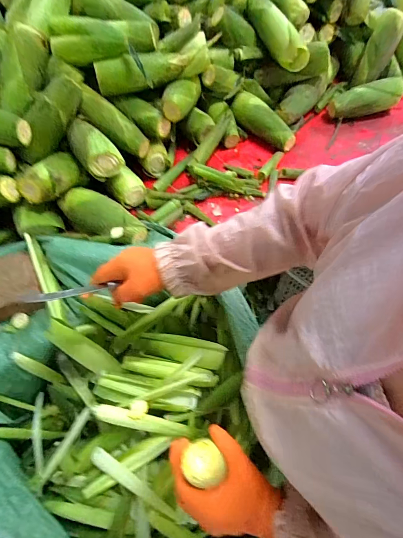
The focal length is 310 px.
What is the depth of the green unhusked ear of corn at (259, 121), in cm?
80.5
